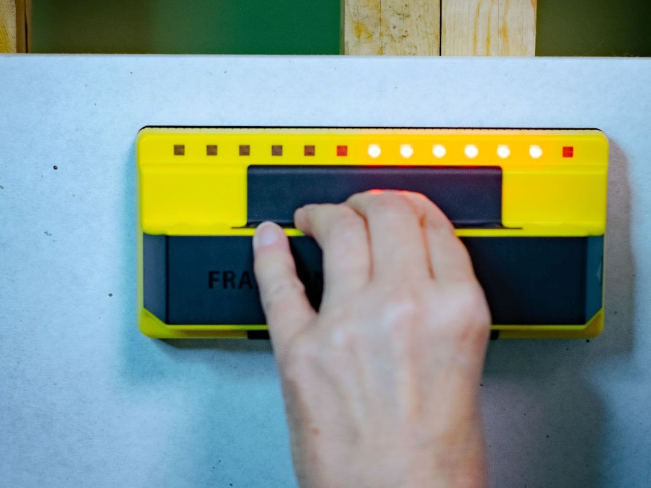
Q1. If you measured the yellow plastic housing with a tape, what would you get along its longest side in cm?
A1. about 17.8 centimetres

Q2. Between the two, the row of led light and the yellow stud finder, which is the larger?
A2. the yellow stud finder

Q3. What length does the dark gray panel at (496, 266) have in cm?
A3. about 16.2 centimetres

